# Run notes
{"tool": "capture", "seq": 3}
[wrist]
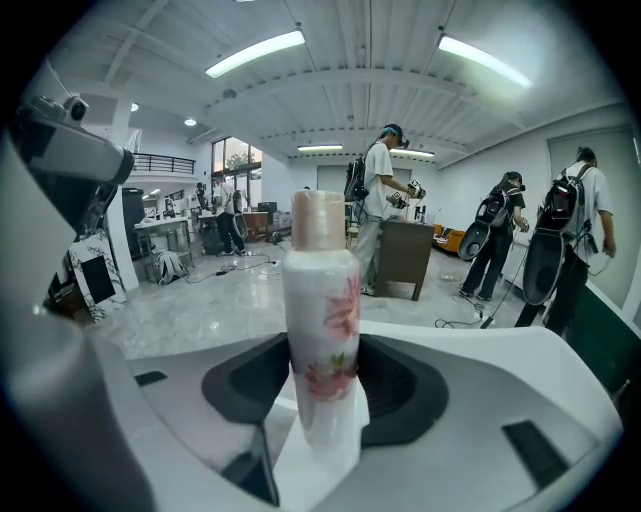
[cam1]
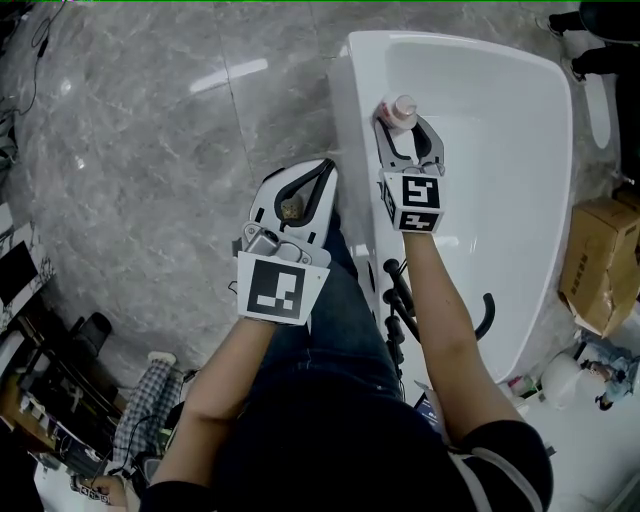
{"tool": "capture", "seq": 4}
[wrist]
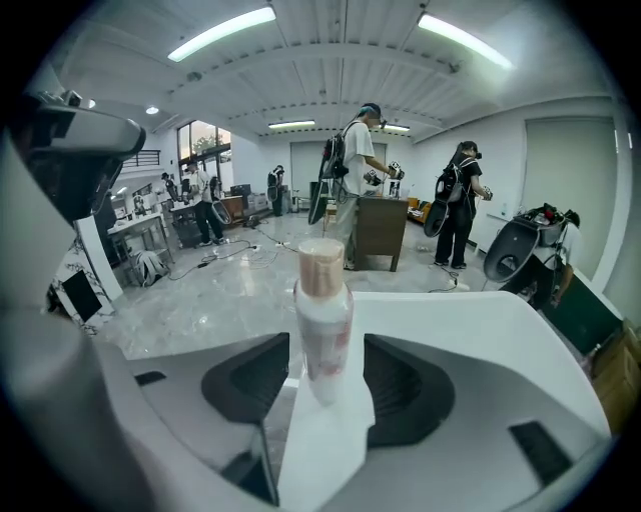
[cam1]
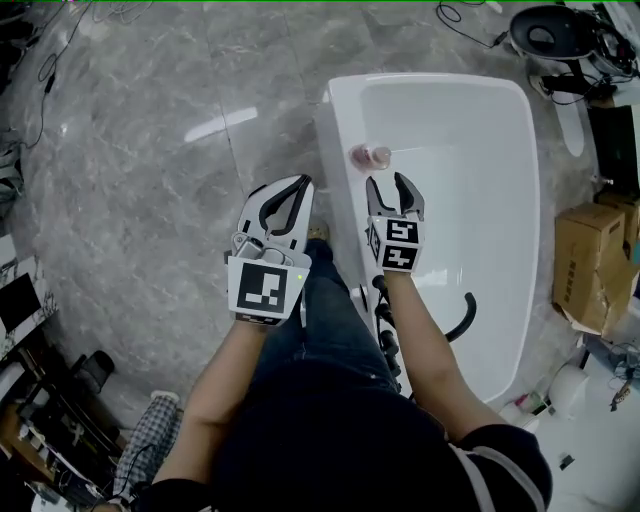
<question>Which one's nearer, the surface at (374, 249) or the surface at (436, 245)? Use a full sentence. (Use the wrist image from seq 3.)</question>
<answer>Looking at the surface at (374, 249) and the surface at (436, 245), the camera sits closer to the surface at (374, 249).</answer>
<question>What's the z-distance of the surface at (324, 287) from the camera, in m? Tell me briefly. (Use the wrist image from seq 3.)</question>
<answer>The scene depth at the surface at (324, 287) is 0.08 meters.</answer>
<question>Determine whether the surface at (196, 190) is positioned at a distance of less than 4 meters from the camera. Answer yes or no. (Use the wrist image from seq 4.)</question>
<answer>Yes.</answer>
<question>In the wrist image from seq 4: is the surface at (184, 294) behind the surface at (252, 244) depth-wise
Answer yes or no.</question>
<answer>No.</answer>
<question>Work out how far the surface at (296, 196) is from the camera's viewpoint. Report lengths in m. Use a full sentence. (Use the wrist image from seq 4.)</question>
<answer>The distance between the lens and the surface at (296, 196) is 5.25 meters.</answer>
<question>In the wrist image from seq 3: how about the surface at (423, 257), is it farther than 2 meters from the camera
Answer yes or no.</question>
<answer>No.</answer>
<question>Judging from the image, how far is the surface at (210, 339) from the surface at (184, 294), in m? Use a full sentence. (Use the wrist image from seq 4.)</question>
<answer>In the real scene, the surface at (210, 339) and the surface at (184, 294) are separated by 0.75 meters, point to point.</answer>
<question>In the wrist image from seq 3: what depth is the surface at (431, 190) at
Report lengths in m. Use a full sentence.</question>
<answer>The image puts the surface at (431, 190) at a depth of 4.34 meters.</answer>
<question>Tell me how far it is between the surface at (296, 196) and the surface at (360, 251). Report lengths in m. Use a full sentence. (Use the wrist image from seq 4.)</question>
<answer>Taking depth into account, the surface at (296, 196) and the surface at (360, 251) are 4.58 meters apart.</answer>
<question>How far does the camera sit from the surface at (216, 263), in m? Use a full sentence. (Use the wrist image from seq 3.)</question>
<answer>The surface at (216, 263) has a depth from the camera of 2.17 meters.</answer>
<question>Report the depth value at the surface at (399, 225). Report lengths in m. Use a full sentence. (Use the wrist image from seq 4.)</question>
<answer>The z-distance from the camera to the surface at (399, 225) is 1.32 meters.</answer>
